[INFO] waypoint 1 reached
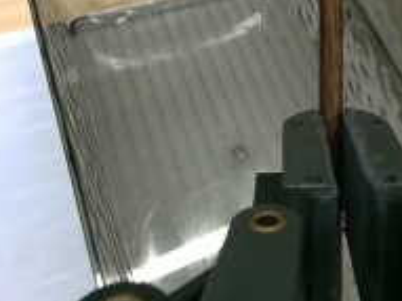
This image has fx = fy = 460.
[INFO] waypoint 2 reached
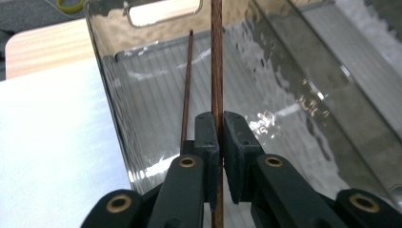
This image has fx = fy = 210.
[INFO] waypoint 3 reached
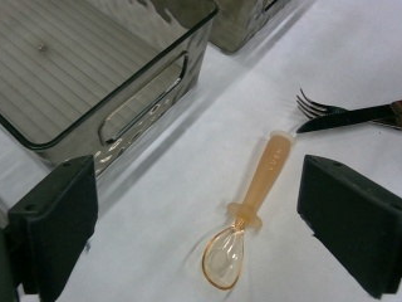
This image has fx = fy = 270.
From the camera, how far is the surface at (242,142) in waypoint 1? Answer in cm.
27.4
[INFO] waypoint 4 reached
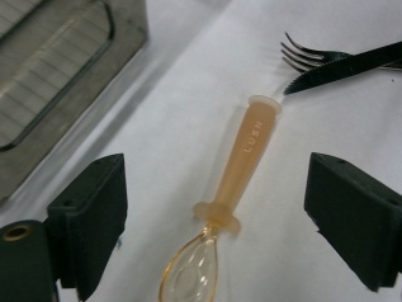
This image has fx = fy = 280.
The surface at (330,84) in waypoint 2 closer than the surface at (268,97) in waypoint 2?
Yes
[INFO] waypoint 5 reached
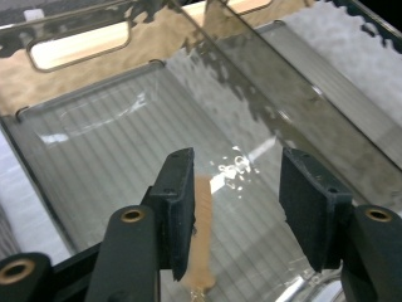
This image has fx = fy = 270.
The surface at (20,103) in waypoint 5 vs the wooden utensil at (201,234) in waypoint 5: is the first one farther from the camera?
Yes
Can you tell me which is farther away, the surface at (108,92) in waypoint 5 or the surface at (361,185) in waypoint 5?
surface at (108,92) in waypoint 5
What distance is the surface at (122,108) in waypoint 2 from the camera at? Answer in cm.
18.5
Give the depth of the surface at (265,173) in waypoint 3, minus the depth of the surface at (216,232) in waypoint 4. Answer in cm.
6.2
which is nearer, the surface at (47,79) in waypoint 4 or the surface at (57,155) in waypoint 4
surface at (47,79) in waypoint 4
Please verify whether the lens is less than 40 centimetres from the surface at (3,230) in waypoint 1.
Yes
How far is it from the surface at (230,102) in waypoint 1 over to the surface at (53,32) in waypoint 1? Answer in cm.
10.5
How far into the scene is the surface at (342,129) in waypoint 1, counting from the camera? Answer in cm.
9.7
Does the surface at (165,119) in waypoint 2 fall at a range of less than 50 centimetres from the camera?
Yes
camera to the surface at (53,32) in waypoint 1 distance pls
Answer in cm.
25.7
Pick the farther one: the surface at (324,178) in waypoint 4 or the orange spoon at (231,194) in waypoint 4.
orange spoon at (231,194) in waypoint 4
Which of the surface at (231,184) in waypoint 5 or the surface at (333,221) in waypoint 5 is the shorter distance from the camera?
surface at (333,221) in waypoint 5
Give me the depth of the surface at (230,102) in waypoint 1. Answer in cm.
28.6
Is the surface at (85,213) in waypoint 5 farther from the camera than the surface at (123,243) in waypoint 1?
No
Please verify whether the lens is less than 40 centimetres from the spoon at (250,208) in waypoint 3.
Yes
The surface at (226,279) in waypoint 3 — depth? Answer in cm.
18.3
